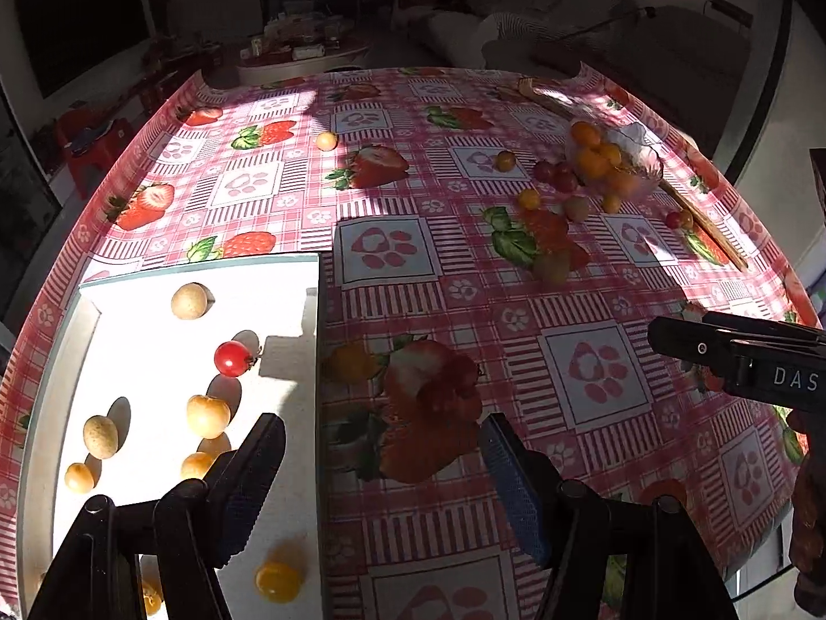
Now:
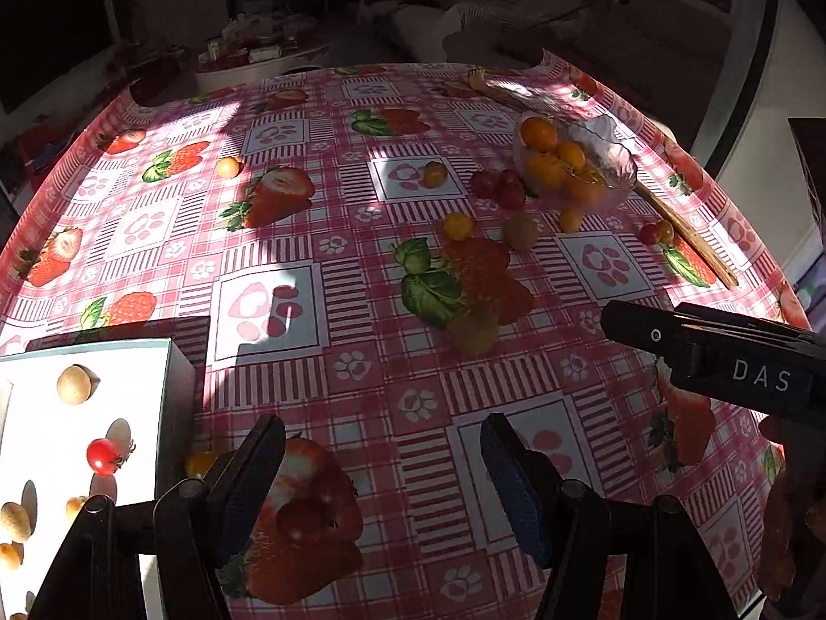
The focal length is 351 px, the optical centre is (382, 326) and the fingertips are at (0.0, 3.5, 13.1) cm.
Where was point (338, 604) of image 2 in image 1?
[464, 476]
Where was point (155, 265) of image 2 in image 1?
[269, 212]
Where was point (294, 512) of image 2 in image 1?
[425, 398]
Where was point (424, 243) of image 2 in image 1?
[504, 210]
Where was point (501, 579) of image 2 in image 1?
[588, 455]
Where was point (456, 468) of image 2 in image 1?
[547, 365]
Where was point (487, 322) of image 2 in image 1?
[563, 262]
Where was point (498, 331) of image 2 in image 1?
[567, 274]
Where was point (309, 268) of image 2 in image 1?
[417, 220]
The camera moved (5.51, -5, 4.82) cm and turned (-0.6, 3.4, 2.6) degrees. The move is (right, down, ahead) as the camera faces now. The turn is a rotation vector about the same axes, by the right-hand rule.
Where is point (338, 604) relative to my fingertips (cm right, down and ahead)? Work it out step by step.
Match in image 1: (464, 476)
Lens distortion: too large to triangulate
Depth by eye: about 12.0 cm
Right of the camera: about -1.9 cm
Down from the camera: about 12.4 cm
From the fingertips = (right, down, depth) - fingertips = (-1.9, 12.4, 12.0) - (0.0, 3.5, 13.1) = (-1.9, 8.9, -1.1) cm
Is that point where the fingertips would close? no
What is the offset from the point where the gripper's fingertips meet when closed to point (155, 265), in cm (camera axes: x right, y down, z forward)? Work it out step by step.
Match in image 1: (269, 212)
Lens distortion: too large to triangulate
Depth by eye: about 22.6 cm
Right of the camera: about -17.4 cm
Down from the camera: about -4.7 cm
From the fingertips = (right, down, depth) - fingertips = (-17.4, -4.7, 22.6) - (0.0, 3.5, 13.1) = (-17.4, -8.2, 9.5) cm
Is that point where the fingertips would close? no
